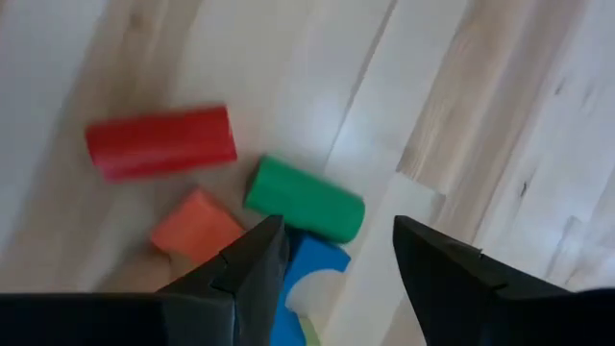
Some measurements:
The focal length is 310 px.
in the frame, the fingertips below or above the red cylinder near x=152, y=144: Below
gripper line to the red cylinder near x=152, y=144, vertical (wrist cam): Up by 2.1 cm
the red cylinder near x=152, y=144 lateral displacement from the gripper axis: Left by 8.2 cm
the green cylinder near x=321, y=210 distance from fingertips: 5.1 cm
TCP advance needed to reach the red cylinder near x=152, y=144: 3.8 cm
